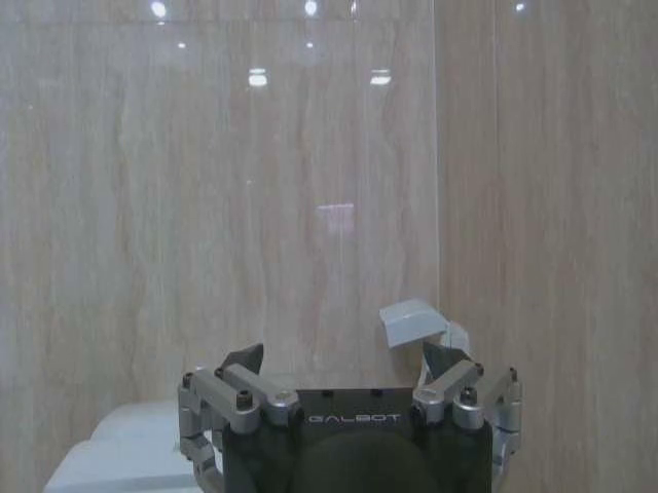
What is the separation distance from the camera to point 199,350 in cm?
71.9

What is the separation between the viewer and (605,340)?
328 mm

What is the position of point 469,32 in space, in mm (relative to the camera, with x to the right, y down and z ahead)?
(248, -298, 598)

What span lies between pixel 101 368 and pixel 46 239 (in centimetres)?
24.0

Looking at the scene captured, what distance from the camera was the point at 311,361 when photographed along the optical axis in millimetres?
714

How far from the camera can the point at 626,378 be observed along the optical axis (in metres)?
0.30

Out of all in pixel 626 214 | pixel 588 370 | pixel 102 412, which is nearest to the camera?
pixel 626 214

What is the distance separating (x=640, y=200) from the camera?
286 millimetres

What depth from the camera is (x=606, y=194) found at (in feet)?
1.05

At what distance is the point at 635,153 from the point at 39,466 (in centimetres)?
104.7

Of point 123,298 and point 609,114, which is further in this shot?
point 123,298

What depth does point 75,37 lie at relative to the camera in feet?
2.35

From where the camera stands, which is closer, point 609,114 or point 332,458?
point 332,458

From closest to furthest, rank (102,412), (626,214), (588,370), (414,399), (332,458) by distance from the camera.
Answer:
(332,458) → (414,399) → (626,214) → (588,370) → (102,412)

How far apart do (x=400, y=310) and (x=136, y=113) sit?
645 mm

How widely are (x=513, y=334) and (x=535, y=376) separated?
0.189ft

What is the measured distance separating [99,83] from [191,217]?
0.975 feet

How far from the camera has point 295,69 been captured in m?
0.74

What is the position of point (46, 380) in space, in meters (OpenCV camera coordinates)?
(-0.608, 0.207, 0.698)

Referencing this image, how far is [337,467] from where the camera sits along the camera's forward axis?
0.10m

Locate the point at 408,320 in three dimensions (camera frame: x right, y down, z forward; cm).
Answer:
(13.3, 9.1, 57.9)

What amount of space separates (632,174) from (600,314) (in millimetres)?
107

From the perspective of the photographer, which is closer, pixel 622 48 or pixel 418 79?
pixel 622 48
